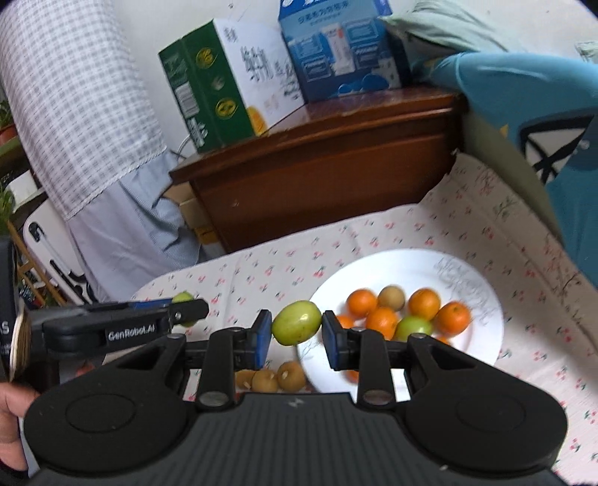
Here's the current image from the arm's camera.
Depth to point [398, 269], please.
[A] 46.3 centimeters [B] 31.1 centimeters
B

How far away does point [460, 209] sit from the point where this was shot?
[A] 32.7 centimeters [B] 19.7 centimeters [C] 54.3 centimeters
A

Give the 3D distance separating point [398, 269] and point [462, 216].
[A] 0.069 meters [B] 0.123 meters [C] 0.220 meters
B

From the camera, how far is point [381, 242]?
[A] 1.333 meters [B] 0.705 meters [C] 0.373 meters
C

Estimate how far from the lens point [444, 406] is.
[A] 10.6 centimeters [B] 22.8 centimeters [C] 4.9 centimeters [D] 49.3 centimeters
C

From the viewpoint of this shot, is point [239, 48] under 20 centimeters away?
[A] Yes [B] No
B

